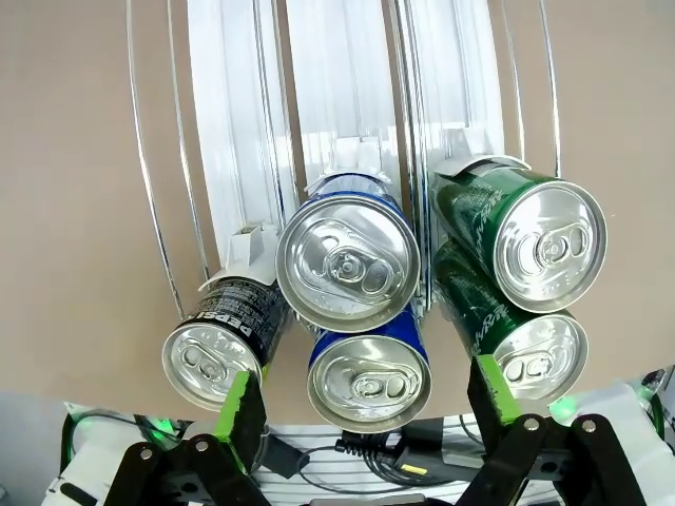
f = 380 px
pixel (526, 296)/pixel (272, 299) farther from lens: pixel (272, 299)
the lower-centre blue can at (371, 364) depth estimate (millimeters): 146
pixel (204, 212) depth value (millimeters): 275
pixel (464, 313) distance from viewpoint (millimeters): 185
